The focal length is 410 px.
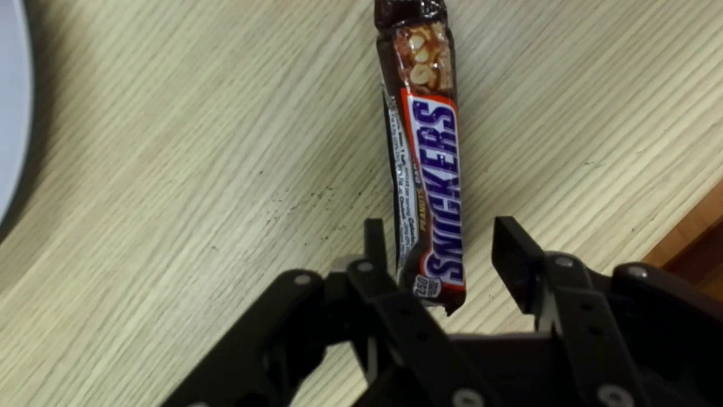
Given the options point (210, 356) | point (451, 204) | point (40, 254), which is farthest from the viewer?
point (40, 254)

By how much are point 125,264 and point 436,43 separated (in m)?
0.169

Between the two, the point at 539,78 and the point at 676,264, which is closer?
the point at 539,78

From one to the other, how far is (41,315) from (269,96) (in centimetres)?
14.8

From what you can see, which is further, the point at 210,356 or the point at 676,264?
the point at 676,264

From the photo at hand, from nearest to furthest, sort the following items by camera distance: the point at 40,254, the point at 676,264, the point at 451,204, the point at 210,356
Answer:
1. the point at 210,356
2. the point at 451,204
3. the point at 40,254
4. the point at 676,264

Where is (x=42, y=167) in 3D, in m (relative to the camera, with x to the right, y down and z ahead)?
(-0.140, -0.014, 0.179)

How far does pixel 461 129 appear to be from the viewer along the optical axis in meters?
0.191

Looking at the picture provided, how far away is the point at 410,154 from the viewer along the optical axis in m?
0.178

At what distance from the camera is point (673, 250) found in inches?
8.42

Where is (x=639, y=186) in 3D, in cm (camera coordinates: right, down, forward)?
(13.6, -0.6, 20.5)

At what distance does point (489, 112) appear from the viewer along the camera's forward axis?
0.191m

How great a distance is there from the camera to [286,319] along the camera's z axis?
0.101m

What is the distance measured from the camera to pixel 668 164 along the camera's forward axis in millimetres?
204

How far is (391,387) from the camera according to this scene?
0.081 meters

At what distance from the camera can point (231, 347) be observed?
90 mm

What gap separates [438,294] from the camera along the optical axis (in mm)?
177

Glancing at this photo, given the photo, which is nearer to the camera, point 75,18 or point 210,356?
point 210,356

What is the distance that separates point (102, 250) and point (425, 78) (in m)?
0.162

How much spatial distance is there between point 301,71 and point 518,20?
9.9 cm

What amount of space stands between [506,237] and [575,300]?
0.178 ft

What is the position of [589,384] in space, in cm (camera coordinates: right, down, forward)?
(3.9, 3.2, 7.1)

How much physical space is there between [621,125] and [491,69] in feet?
0.231
